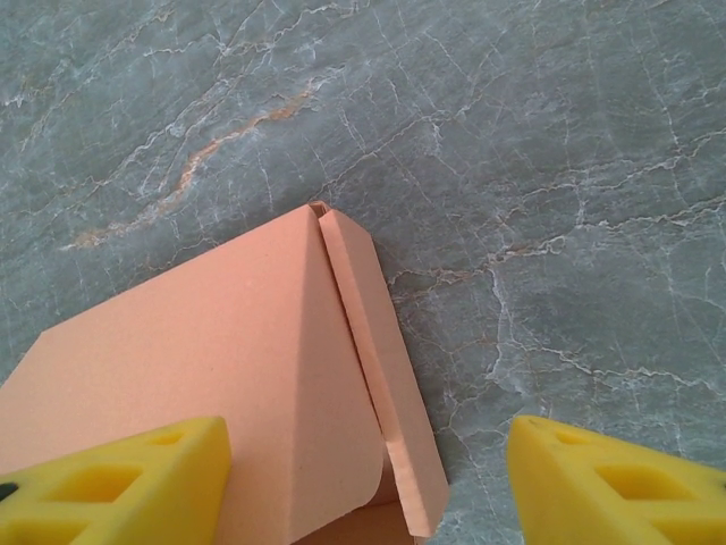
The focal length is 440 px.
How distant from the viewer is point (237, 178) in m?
0.212

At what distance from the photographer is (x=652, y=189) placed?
0.146 meters

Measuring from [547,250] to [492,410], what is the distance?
60 millimetres

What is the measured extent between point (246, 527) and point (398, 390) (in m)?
0.064

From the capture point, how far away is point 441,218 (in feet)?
0.565

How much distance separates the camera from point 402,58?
0.612 feet

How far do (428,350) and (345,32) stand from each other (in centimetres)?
14.5

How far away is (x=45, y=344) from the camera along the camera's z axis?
18.4 centimetres

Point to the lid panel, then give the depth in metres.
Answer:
(204,363), 0.120 metres

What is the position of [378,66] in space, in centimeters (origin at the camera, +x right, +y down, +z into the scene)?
(0.5, -8.7, 19.0)

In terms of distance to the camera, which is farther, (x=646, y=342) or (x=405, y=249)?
(x=405, y=249)

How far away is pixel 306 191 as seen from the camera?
0.197 m

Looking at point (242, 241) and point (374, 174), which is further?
point (374, 174)

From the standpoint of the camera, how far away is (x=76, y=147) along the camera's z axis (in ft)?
0.855

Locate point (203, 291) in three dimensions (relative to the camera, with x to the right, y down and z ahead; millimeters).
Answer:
(-54, 7, 146)

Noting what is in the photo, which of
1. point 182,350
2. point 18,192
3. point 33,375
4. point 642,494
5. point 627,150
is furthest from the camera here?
point 18,192

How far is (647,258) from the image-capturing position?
145 mm

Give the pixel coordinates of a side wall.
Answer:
[380,363]

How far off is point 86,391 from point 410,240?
0.409ft
